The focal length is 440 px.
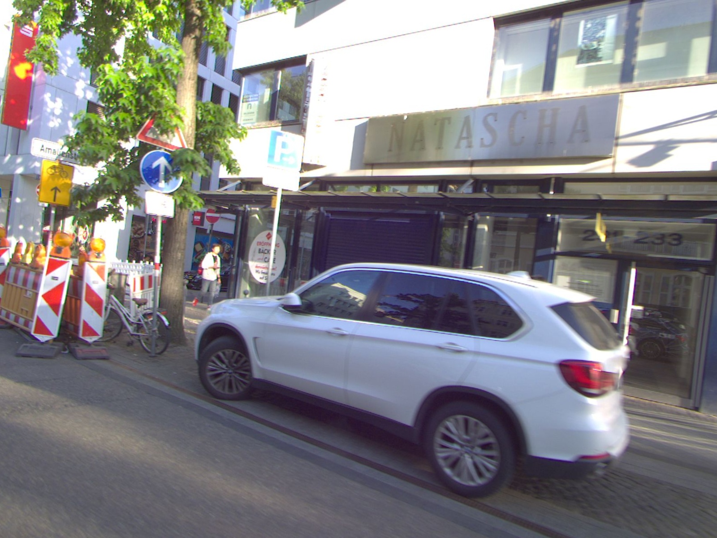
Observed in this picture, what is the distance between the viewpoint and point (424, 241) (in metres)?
9.78

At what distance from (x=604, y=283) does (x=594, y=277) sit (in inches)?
7.2

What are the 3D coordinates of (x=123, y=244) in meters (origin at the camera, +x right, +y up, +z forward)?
(-11.59, 1.18, 22.22)

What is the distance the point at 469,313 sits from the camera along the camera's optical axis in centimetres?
364

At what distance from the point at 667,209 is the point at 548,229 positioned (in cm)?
221

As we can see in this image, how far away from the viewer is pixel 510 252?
1167cm

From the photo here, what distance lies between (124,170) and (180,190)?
0.85m

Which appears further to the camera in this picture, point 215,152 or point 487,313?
point 215,152

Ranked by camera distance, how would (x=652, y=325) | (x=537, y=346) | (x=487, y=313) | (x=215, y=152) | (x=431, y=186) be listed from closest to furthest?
(x=537, y=346), (x=487, y=313), (x=215, y=152), (x=431, y=186), (x=652, y=325)

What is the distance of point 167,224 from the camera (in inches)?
294

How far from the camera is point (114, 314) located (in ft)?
23.4

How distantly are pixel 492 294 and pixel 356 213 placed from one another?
7482 mm

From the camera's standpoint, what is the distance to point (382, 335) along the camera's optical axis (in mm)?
3897

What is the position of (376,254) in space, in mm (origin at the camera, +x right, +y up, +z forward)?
(425, 324, 10436)

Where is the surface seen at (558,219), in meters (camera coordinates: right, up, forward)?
(3.71, 0.89, 8.13)

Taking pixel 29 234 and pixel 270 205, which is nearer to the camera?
pixel 270 205

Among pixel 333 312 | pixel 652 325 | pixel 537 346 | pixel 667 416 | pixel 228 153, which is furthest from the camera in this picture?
pixel 652 325

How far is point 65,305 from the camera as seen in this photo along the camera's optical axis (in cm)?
643

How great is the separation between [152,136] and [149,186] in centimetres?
68

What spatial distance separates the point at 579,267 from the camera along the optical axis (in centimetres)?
794

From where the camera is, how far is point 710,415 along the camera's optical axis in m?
6.62

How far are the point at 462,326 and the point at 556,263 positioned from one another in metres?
5.28

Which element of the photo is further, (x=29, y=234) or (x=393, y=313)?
(x=29, y=234)
